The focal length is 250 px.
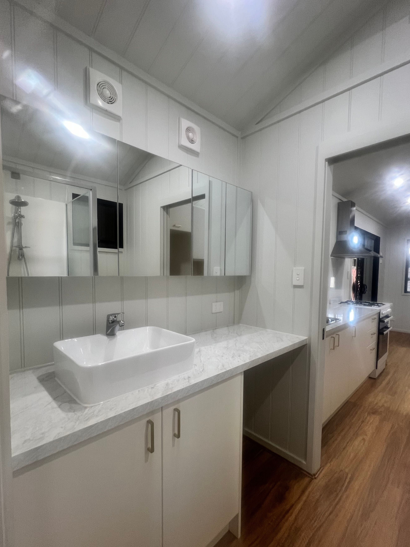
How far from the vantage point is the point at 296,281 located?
5.59 ft

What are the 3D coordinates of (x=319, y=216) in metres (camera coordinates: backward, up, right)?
(-1.59, 0.35, 0.72)

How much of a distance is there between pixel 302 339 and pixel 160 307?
0.95 meters

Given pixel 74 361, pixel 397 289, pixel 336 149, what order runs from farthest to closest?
1. pixel 397 289
2. pixel 336 149
3. pixel 74 361

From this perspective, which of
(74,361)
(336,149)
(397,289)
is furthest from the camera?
(397,289)

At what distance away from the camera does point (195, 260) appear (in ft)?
5.41

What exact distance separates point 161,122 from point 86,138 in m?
0.56

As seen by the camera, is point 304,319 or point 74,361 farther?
point 304,319

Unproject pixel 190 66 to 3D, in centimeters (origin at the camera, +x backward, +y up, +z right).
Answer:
(-154, 120, -8)

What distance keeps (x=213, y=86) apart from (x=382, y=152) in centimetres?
146

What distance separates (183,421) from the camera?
97cm

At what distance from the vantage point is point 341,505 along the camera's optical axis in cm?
140

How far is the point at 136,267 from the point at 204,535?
1.29 m

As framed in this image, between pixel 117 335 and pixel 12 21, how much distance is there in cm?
142

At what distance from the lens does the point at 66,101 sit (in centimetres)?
122

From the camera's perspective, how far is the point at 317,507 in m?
1.38

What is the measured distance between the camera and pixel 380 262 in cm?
522

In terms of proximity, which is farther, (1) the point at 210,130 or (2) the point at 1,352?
(1) the point at 210,130

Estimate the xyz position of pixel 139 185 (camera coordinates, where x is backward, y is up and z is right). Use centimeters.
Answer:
(-140, 47, -35)

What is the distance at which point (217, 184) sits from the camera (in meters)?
1.77

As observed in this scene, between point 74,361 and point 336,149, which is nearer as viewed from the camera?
point 74,361

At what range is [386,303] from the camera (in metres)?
3.34

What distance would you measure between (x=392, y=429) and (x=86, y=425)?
8.46ft
